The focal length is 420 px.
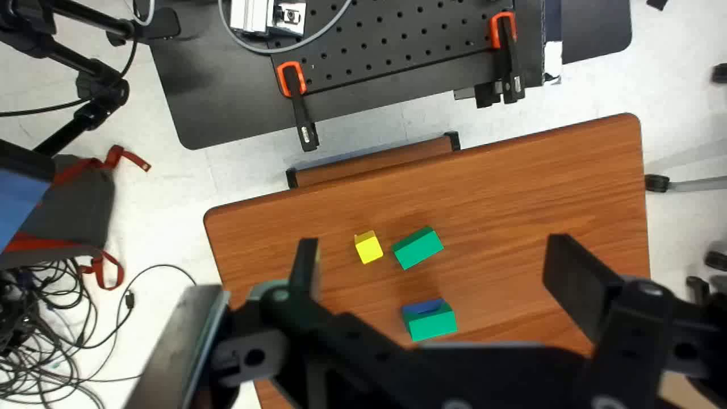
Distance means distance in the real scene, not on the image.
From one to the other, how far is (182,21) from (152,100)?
0.824 m

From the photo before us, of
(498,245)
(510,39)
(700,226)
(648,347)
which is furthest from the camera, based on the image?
(700,226)

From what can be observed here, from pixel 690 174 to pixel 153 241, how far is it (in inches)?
69.74

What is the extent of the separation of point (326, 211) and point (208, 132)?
19.0 cm

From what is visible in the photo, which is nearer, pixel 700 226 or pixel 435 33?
pixel 435 33

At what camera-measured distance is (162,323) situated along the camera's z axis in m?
1.412

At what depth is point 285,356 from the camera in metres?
0.113

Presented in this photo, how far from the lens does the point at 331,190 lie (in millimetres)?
552

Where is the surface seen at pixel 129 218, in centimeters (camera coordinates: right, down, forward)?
(-74.1, 4.2, 132.2)

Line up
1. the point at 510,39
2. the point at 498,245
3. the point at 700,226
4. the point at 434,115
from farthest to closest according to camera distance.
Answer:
the point at 700,226, the point at 434,115, the point at 498,245, the point at 510,39

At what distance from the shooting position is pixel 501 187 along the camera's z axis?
565 mm

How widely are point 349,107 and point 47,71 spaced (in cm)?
114.2

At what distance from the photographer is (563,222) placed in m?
0.579

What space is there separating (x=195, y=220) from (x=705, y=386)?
1.375 meters

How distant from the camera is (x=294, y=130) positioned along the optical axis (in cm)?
135.8

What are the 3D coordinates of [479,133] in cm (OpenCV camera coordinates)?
(36.7, -22.9, 131.6)

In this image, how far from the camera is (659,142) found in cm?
135.2

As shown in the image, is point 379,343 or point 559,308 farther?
point 559,308

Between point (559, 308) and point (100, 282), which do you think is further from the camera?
point (100, 282)

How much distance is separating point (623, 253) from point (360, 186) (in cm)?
38.8

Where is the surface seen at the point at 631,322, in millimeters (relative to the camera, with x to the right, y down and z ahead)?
(60, 26, 94)

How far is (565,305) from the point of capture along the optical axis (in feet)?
0.477

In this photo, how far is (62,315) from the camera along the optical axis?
1.378m
